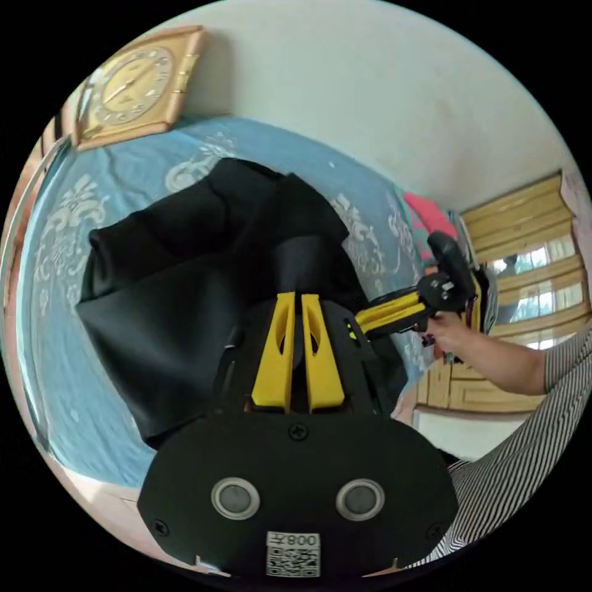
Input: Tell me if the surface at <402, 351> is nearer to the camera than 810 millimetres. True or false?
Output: true
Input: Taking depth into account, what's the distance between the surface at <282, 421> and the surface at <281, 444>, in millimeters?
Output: 8 millimetres
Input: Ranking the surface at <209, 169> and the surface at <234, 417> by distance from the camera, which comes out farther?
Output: the surface at <209, 169>
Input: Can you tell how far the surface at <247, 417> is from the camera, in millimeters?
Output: 50 millimetres
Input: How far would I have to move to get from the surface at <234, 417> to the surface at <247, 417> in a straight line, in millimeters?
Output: 5 millimetres
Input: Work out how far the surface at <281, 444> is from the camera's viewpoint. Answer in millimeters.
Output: 43 millimetres
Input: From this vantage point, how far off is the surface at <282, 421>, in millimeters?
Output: 50 millimetres
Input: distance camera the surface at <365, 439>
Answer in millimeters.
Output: 43 millimetres
